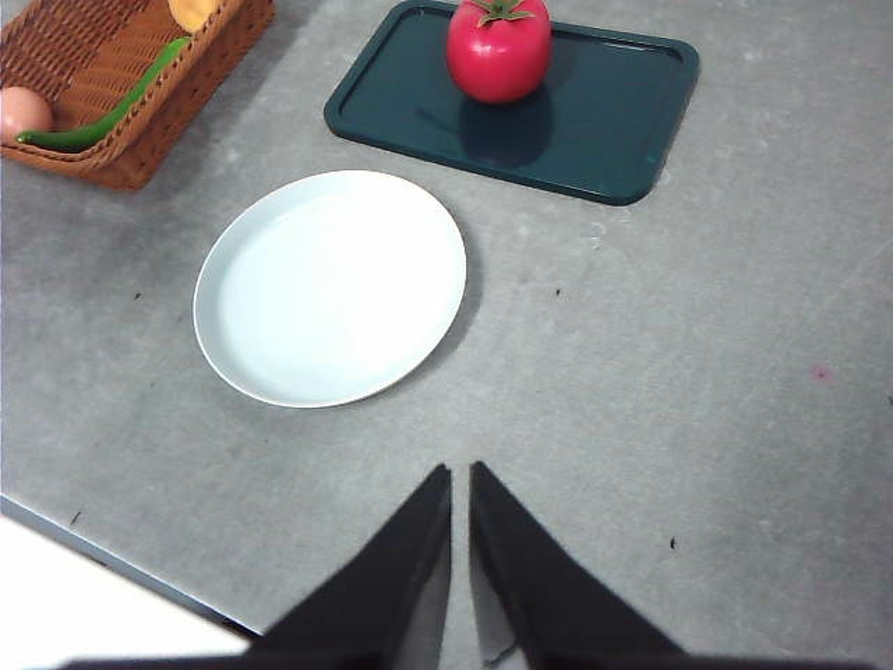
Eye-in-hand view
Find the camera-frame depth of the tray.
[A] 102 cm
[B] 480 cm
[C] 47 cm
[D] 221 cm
[C] 47 cm

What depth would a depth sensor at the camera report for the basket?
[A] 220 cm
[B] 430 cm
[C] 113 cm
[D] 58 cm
[D] 58 cm

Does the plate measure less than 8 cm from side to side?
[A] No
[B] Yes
[A] No

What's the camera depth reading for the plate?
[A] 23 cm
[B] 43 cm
[B] 43 cm

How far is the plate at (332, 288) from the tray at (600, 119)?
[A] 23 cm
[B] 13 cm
[A] 23 cm

